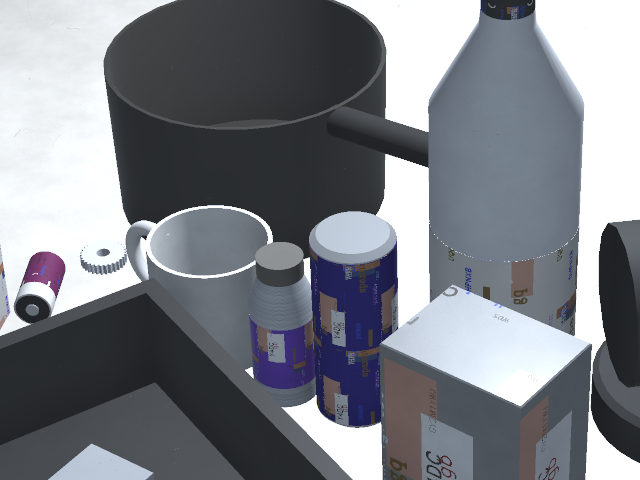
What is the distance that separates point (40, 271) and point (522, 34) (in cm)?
43.3

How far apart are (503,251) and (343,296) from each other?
0.12 m

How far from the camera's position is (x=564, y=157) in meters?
1.16

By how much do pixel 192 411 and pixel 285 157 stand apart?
0.20 meters

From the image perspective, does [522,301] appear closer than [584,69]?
Yes

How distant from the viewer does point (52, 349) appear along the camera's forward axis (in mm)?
1289

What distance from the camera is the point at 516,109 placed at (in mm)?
1138

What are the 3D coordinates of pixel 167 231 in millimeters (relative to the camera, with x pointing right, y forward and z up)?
(-101, 1373, 6)

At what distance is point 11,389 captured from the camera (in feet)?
4.22

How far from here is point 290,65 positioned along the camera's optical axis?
1.58 m

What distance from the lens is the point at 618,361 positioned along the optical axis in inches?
49.83

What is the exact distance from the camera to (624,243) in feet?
4.00

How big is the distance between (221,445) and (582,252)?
0.32 m

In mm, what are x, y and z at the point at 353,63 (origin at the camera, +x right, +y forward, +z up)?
(25, 1540, 131)

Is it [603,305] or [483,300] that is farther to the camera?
[603,305]

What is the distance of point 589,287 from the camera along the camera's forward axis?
142.2 centimetres

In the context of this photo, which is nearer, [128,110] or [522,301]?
[522,301]
